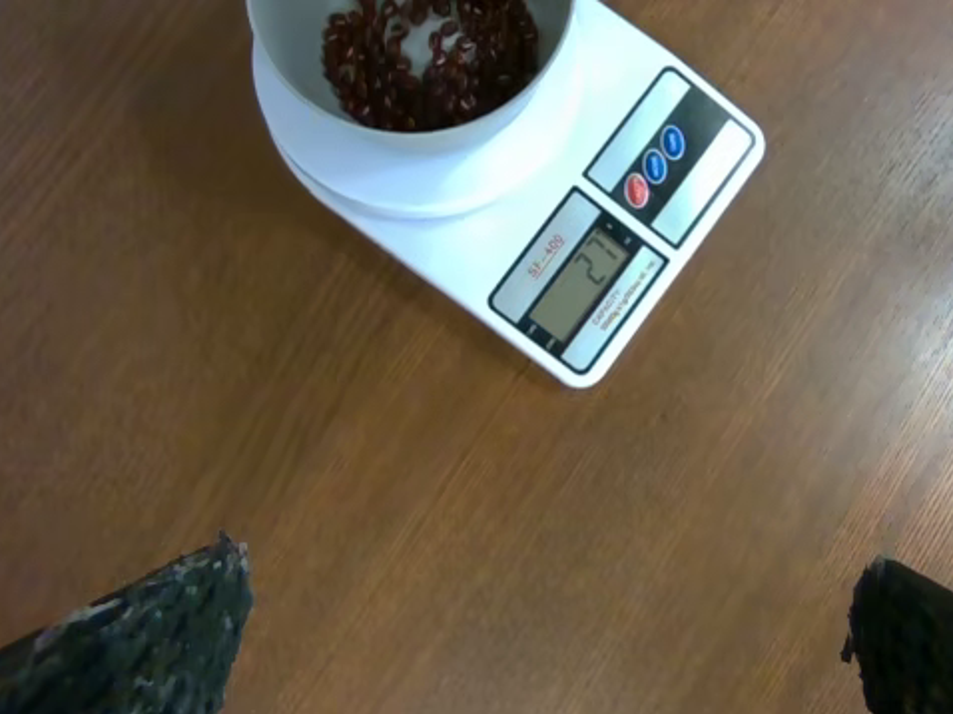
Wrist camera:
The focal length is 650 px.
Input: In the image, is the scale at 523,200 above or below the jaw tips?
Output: In the image, the scale at 523,200 is above the jaw tips.
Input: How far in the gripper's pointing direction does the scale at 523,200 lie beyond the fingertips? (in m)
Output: Looks like 0.222 m.
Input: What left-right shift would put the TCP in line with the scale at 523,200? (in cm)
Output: Looks like 1.7 cm to the left.
